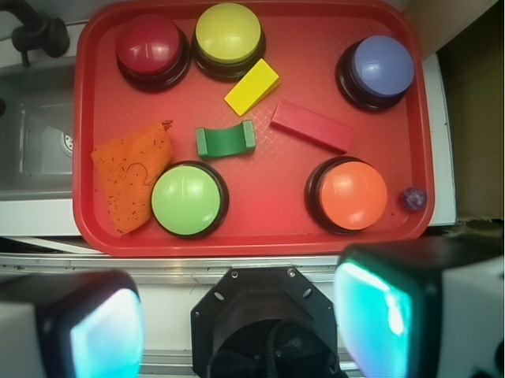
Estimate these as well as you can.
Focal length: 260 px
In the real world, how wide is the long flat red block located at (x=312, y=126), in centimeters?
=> Approximately 3.1 cm
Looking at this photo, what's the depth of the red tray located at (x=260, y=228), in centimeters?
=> Approximately 29.7 cm
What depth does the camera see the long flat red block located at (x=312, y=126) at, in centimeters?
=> Approximately 28.3 cm
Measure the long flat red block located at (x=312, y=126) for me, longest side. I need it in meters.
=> Approximately 0.089 m
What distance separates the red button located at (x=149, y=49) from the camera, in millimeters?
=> Approximately 269 mm
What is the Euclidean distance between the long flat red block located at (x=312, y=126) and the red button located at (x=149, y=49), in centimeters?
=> Approximately 19.4 cm
